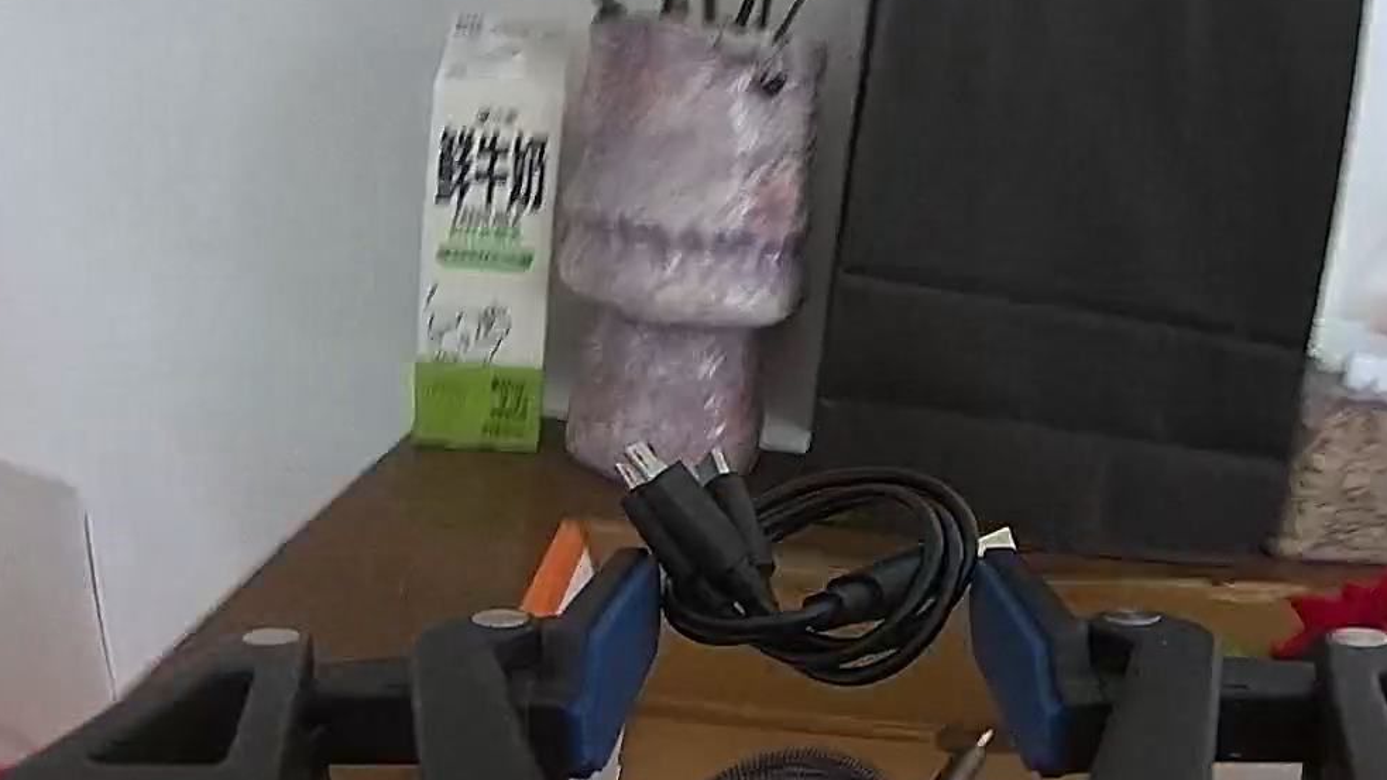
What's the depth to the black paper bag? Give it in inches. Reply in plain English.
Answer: Its depth is about 20.1 inches.
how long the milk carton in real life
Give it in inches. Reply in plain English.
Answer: 9.2 inches end to end.
